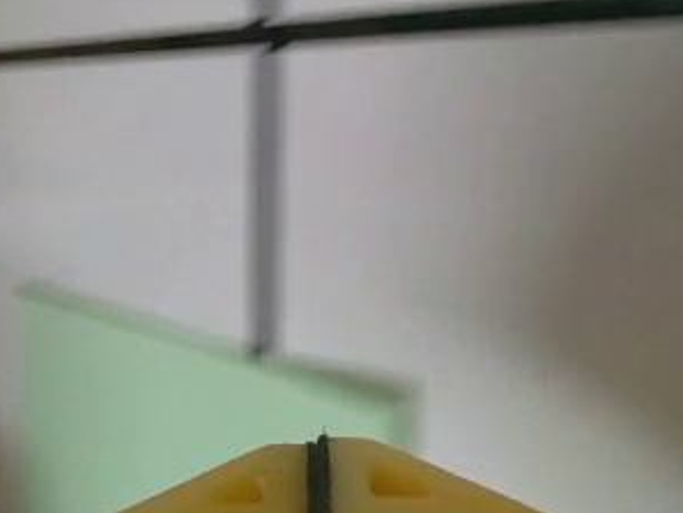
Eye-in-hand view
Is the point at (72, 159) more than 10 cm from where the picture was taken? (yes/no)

Yes.

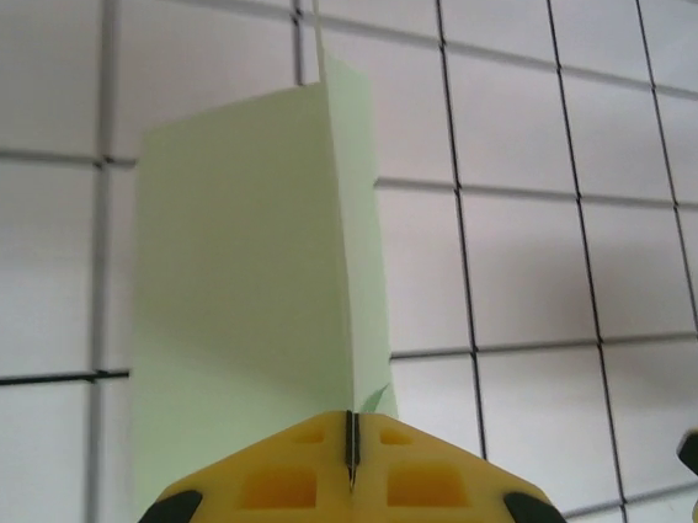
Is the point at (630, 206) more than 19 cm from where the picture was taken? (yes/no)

Yes.

